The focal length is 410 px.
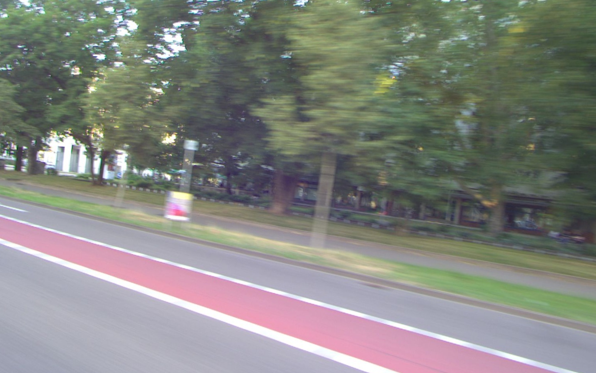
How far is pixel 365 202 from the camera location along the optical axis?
2294 inches

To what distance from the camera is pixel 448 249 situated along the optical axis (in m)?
15.1

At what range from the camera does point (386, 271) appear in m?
10.4

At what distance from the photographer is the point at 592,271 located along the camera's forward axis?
13.5m

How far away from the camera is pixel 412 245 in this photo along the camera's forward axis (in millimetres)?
15431

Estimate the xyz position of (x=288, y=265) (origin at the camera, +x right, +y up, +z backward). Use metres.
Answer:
(-0.25, -1.86, -10.00)

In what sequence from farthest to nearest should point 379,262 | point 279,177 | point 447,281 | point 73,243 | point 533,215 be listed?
point 533,215, point 279,177, point 379,262, point 447,281, point 73,243

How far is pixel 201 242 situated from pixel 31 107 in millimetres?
18601

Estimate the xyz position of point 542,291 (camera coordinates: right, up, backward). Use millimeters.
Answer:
(5698, -2383, -10172)

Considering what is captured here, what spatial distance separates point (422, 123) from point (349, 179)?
361 cm

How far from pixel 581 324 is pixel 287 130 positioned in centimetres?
786

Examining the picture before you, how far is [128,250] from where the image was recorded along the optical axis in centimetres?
896

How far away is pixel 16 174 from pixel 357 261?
32919mm

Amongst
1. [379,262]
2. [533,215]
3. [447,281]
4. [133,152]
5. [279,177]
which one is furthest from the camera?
[533,215]

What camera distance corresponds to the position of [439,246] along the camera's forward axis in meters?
15.5

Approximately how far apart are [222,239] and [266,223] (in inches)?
216

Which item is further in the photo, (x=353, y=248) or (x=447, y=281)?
(x=353, y=248)

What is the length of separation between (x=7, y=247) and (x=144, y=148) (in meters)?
8.88

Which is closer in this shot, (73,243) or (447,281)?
(73,243)

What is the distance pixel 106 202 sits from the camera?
815 inches

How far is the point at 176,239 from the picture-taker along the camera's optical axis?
12.1 meters

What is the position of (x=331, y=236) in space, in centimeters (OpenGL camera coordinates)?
(127, -187, -1606)

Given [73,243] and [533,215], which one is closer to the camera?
[73,243]
